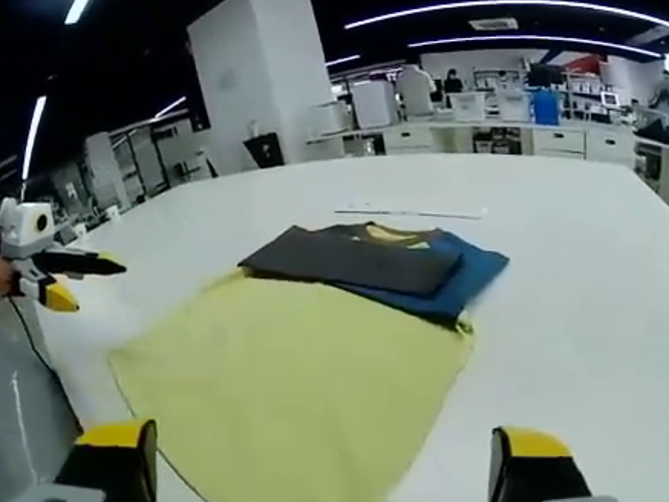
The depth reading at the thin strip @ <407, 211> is 58.2 cm.
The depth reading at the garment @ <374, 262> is 41.4 cm.
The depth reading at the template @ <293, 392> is 24.2 cm.
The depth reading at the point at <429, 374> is 23.3 cm.
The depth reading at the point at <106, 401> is 25.2 cm.
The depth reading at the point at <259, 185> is 113.6 cm.
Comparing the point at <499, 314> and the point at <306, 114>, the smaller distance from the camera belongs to the point at <499, 314>.
